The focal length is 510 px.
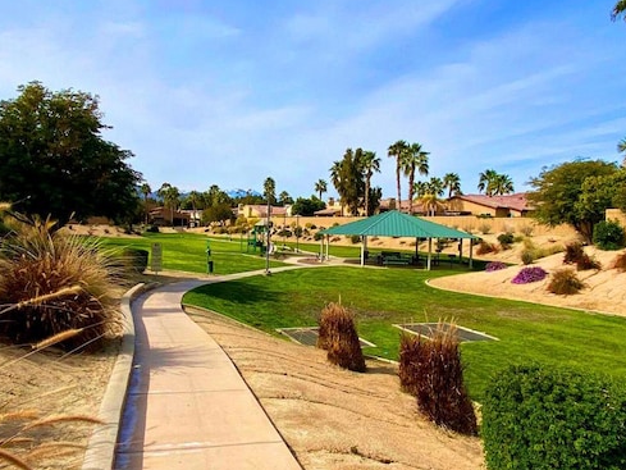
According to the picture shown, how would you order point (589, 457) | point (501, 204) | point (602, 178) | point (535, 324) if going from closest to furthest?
point (589, 457) → point (535, 324) → point (602, 178) → point (501, 204)

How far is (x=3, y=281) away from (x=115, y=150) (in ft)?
44.9

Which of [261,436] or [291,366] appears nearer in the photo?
[261,436]

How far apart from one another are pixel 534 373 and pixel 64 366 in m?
5.69

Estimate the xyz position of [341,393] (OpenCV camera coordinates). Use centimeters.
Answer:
(39, 224, 724)

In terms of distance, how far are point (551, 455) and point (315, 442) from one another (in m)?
2.05

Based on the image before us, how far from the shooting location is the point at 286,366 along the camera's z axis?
808cm

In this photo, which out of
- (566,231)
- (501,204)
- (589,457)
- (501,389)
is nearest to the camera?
(589,457)

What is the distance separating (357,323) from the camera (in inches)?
610

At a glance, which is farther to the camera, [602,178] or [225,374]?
[602,178]

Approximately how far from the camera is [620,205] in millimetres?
30562

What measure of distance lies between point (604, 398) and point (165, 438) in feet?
12.8

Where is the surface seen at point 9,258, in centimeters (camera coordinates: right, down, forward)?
(-511, 39, 840)

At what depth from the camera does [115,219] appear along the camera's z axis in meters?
20.0

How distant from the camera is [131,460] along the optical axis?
14.0ft

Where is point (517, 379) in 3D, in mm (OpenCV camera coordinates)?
(1956, 1389, 5019)

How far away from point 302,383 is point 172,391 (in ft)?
6.18

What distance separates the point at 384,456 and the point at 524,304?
61.1 feet

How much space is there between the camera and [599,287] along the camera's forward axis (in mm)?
22364

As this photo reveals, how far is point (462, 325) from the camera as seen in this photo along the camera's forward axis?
53.7ft

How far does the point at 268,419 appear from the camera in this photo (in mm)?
5331

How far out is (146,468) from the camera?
4134 millimetres

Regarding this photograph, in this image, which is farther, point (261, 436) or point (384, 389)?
point (384, 389)
